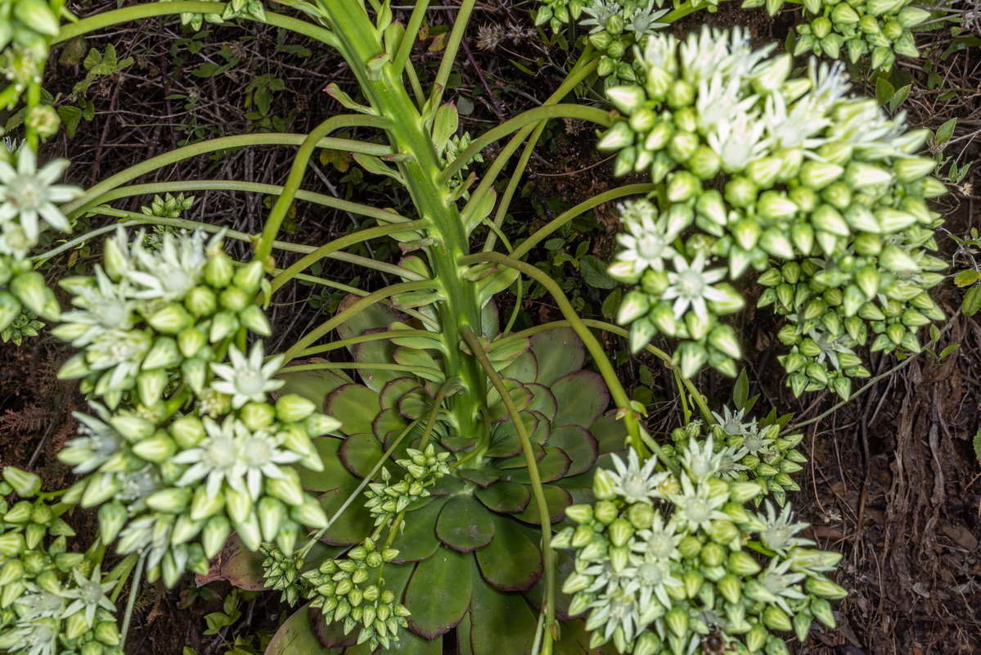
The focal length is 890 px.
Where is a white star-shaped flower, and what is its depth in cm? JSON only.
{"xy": [247, 376], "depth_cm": 20.6}
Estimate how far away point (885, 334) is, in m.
0.258
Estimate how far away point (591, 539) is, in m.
0.228
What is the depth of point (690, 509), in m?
0.228
